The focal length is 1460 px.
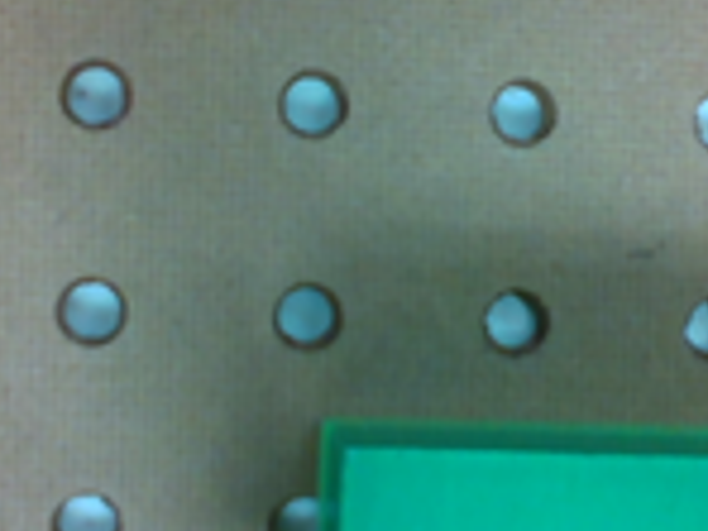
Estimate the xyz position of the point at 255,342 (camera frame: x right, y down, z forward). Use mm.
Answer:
(-12, 9, 175)

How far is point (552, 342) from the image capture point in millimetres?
178

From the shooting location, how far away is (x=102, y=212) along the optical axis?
17.2cm

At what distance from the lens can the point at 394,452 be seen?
140mm

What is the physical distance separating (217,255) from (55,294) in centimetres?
1.9

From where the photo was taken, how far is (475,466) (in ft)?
0.46

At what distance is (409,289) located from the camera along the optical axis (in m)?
0.18

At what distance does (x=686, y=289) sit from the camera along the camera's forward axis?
18.0 cm

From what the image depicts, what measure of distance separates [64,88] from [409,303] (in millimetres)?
48

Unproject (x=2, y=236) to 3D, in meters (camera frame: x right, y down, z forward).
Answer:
(-0.041, -0.003, 0.171)

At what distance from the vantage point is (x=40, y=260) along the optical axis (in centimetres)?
17.2

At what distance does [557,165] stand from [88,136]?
5.6cm

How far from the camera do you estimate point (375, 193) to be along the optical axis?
176mm

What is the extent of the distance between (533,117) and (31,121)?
6.0 cm

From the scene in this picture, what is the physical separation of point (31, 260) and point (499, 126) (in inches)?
2.29

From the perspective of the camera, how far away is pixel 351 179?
17.5cm

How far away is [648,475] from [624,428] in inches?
1.43

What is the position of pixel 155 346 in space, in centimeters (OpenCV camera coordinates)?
(-2.3, 1.0, 17.3)
